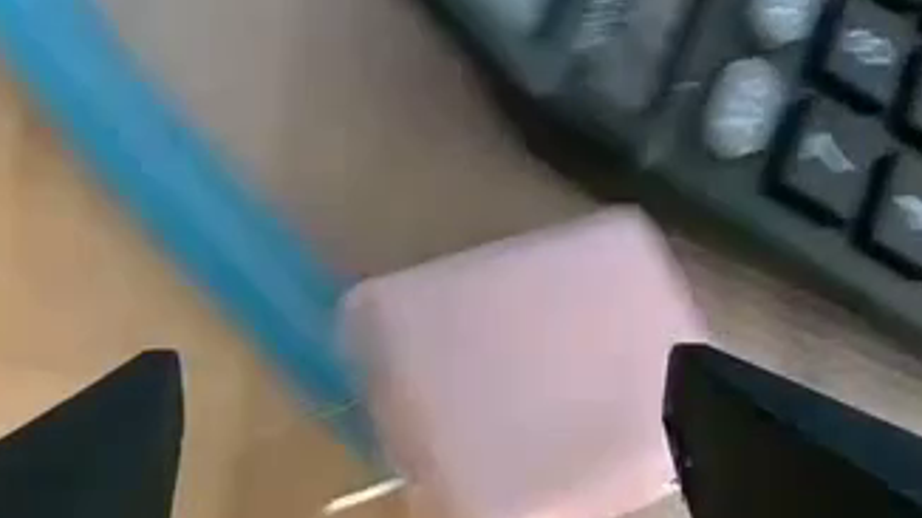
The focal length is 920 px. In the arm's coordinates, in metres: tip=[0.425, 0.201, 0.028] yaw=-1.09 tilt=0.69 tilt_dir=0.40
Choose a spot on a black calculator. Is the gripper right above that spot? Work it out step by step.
Black calculator: pixel (855, 35)
Where the gripper would land: (413, 411)
Error right in the picture: about 0.078 m
Error up in the picture: about 0.064 m
Picture right, in the arm's axes = (cos(yaw), sin(yaw)) = (cos(-1.09), sin(-1.09)) = (0.462, -0.887)
Picture up, in the arm's axes = (-sin(yaw), cos(yaw)) = (0.887, 0.462)
Move = error right * picture right + error up * picture up = 0.078 * (0.462, -0.887) + 0.064 * (0.887, 0.462) = (0.093, -0.040) m
Goal = tip + move = (0.425, 0.201) + (0.093, -0.040) = (0.518, 0.161) m
Distance to move = sqrt(0.093^2 + (-0.040)^2) = 0.101 m
Lined up (within 0.02 m)? 0.101 >= 0.02, so no
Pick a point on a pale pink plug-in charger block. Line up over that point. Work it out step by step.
Pale pink plug-in charger block: pixel (530, 386)
Where the gripper would land: (413, 411)
Error right in the picture: about 0.018 m
Error up in the picture: about 0.003 m
Picture right, in the arm's axes = (cos(yaw), sin(yaw)) = (cos(-1.09), sin(-1.09)) = (0.462, -0.887)
Picture up, in the arm's axes = (-sin(yaw), cos(yaw)) = (0.887, 0.462)
Move = error right * picture right + error up * picture up = 0.018 * (0.462, -0.887) + 0.003 * (0.887, 0.462) = (0.011, -0.015) m
Goal = tip + move = (0.425, 0.201) + (0.011, -0.015) = (0.436, 0.186) m
Distance to move = sqrt(0.011^2 + (-0.015)^2) = 0.019 m
Lined up before the move (within 0.02 m)? 0.019 < 0.02, so yes
